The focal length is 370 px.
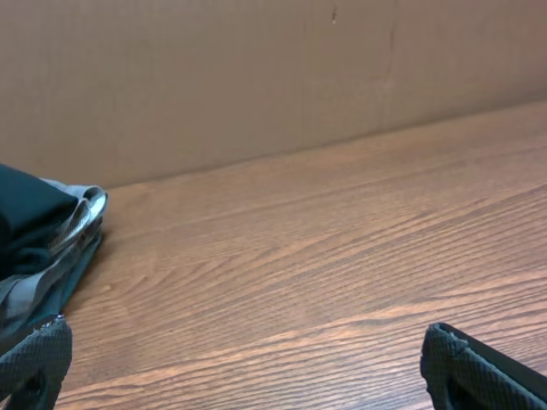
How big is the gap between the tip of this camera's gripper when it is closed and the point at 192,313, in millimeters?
260

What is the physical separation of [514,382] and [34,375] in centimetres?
9.5

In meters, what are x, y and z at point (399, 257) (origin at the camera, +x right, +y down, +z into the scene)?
(0.124, 0.053, 0.377)

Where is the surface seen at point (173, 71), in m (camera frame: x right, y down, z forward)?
(-0.144, -0.192, 0.523)

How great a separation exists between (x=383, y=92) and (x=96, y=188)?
47.7cm

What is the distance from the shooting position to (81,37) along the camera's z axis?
1.545ft

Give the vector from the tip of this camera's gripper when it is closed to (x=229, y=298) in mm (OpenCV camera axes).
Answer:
(-35, 55, 254)

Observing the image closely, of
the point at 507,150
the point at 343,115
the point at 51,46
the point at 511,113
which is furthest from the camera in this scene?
the point at 511,113

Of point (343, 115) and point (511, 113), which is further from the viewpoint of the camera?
point (511, 113)

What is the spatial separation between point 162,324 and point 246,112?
0.365 meters

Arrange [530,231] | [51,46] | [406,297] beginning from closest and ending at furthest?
[406,297], [530,231], [51,46]

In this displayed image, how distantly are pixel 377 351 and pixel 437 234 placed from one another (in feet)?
0.561

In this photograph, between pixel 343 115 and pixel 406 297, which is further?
pixel 343 115

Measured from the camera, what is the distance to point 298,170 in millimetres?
580

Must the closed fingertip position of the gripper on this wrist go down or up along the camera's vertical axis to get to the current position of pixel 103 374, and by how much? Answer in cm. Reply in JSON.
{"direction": "down", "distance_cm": 10.2}

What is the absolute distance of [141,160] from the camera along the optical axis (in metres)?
0.584

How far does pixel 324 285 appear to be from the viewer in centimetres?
35.3

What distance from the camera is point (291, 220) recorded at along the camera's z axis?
0.458m

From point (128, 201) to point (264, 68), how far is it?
0.287 meters

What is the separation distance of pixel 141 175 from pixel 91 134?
3.92 inches

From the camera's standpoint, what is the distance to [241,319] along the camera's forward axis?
326 mm

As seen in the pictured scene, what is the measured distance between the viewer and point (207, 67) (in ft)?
1.750

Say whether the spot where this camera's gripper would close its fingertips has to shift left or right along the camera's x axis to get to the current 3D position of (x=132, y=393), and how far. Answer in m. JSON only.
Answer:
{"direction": "left", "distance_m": 0.100}

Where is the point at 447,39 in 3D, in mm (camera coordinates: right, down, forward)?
(280, -268, 614)

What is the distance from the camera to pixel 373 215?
1.467ft

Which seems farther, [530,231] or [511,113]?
[511,113]

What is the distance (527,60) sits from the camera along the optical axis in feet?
2.231
